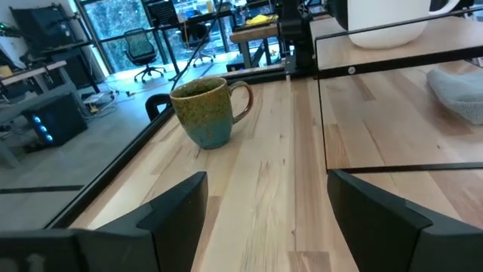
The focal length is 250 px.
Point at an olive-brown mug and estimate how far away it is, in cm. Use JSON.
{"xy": [207, 112], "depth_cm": 41.2}
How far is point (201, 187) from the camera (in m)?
0.093
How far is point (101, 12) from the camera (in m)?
4.443
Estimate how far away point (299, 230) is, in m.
0.275
